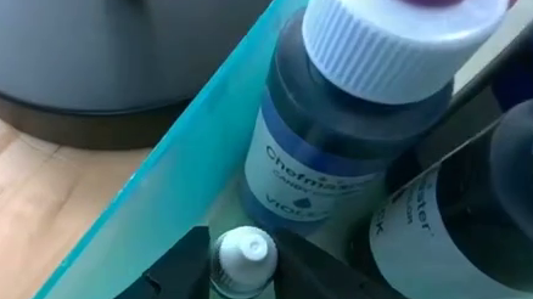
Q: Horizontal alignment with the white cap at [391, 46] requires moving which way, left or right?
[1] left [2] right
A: [2] right
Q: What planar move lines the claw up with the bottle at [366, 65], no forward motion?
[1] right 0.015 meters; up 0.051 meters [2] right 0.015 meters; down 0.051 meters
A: [1] right 0.015 meters; up 0.051 meters
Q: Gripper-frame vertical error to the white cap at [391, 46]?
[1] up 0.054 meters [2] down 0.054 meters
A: [1] up 0.054 meters
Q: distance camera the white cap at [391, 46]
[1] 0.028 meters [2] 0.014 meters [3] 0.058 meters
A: [3] 0.058 meters
